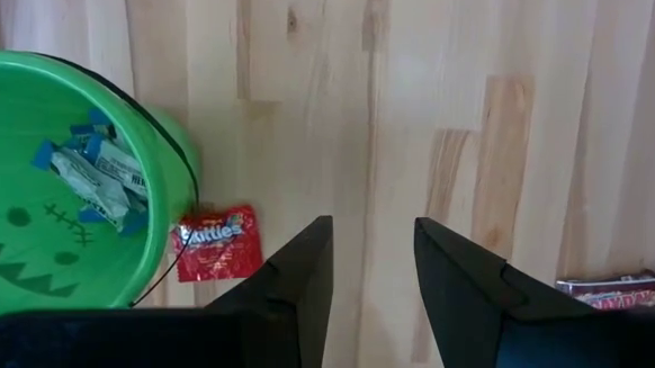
The left-right offset of the green bucket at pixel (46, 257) with respect to the end effector is 23 cm to the left.
Straight-line range from the fingertips to the red packet: 27 cm.
Projected onto the approach axis, the distance from the fingertips to the green bucket comes to 13 cm.
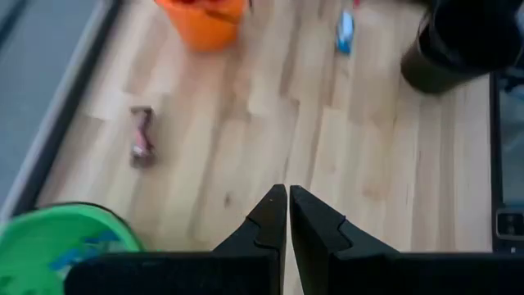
The left-right offset of the dark brown bar at pixel (141, 136) with respect to the end effector is 20 cm to the left.
Straight-line range from the fingertips to the green bucket at pixel (56, 245): 36 cm.
Projected onto the approach axis, the distance from the fingertips to the dark brown bar at pixel (141, 136) comes to 30 cm.
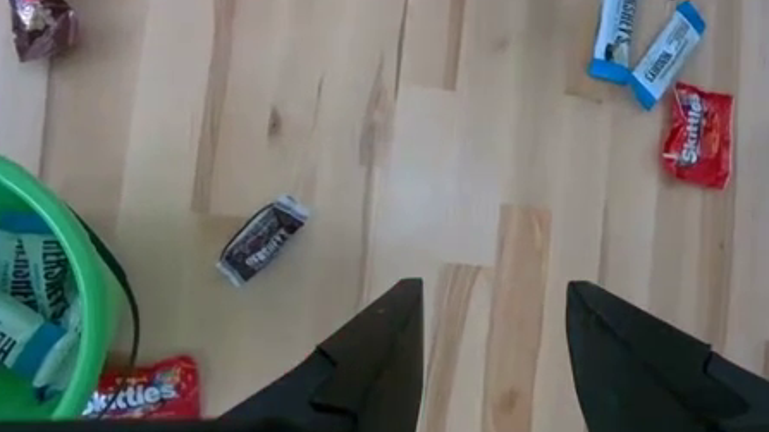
The left-right offset of the small dark sweet with respect to the end effector is 13 cm to the left.
Straight-line range from the fingertips to the red packet: 34 cm.
Projected onto the approach axis, the distance from the fingertips to the small dark sweet comes to 24 cm.
